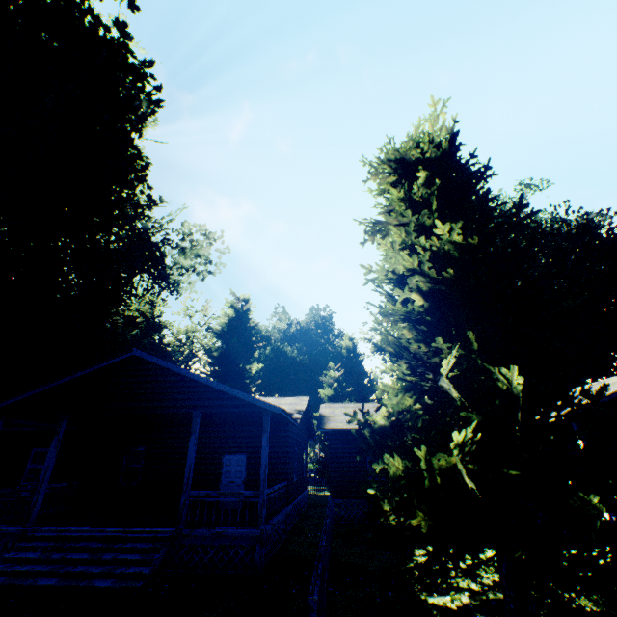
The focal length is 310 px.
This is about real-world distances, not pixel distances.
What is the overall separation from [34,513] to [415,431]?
12.2 m

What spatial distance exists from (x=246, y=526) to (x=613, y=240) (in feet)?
121

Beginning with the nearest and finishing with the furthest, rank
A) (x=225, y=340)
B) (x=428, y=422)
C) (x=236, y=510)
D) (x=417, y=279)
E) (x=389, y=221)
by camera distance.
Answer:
1. (x=428, y=422)
2. (x=417, y=279)
3. (x=389, y=221)
4. (x=236, y=510)
5. (x=225, y=340)

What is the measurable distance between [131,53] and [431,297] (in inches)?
716

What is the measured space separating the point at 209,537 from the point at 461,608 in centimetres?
682

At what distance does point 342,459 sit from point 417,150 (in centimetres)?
1521

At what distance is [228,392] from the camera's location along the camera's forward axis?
34.7ft

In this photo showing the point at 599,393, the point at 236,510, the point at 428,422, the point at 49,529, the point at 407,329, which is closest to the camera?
the point at 599,393

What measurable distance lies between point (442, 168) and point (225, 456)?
14.9 meters

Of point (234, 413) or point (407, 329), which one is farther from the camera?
point (234, 413)

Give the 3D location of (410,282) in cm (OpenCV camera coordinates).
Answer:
(240, -60, 727)

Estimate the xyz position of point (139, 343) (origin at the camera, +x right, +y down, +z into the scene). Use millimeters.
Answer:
(-17113, 3559, 31203)

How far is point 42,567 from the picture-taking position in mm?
8375

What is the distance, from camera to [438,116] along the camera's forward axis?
9.53 m

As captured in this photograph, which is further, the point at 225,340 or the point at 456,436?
the point at 225,340

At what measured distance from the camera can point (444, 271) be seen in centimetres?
736

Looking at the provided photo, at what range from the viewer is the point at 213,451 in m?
14.9

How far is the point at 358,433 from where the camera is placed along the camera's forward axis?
24.1ft

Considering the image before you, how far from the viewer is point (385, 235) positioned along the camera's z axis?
9781mm

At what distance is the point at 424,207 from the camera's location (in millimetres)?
8883

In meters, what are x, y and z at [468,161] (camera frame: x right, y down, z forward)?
(4.80, -4.42, 9.28)

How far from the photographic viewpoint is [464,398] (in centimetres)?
682

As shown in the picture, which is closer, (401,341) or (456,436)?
(456,436)
